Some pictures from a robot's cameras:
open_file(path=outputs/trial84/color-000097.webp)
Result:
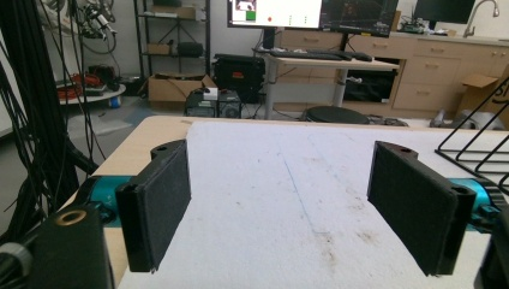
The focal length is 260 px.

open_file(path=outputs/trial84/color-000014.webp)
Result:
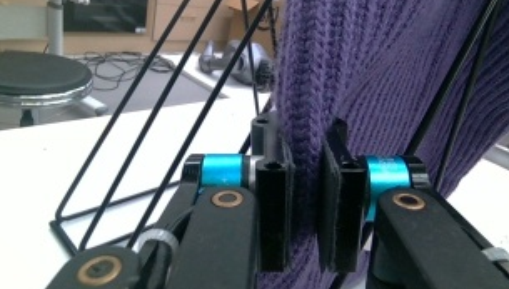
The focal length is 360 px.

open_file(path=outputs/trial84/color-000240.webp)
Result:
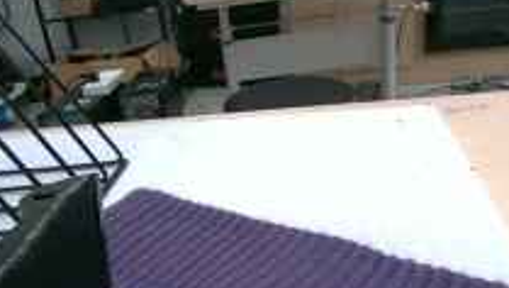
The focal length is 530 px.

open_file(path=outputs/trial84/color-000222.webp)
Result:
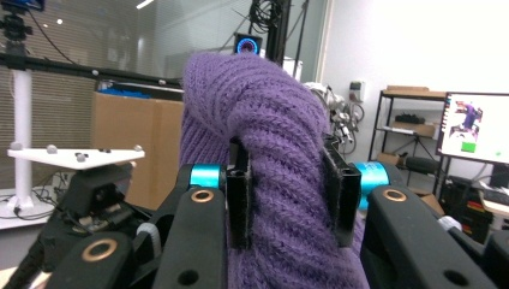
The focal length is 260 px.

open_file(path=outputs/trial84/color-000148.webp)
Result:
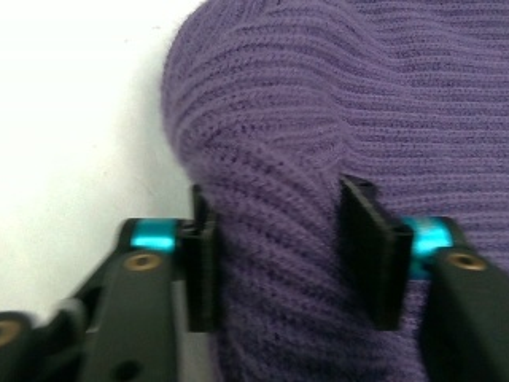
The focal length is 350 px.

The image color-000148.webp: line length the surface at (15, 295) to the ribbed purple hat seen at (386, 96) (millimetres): 128
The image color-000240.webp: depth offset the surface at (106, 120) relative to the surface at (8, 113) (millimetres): -1168
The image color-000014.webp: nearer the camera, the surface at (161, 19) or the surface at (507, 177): surface at (507, 177)
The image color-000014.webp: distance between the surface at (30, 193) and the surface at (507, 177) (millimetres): 502
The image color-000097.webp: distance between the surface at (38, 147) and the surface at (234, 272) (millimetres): 1113
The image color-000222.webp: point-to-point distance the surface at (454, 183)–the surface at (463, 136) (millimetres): 1237
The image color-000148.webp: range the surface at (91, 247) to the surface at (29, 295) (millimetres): 21
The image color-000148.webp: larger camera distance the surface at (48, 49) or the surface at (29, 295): surface at (48, 49)
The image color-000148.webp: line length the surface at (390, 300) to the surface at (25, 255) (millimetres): 102
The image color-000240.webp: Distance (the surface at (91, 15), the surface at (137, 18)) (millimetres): 284
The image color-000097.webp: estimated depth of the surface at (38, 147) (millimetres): 957
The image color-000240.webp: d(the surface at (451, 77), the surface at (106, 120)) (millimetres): 1741
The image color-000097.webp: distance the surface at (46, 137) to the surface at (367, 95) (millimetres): 2786
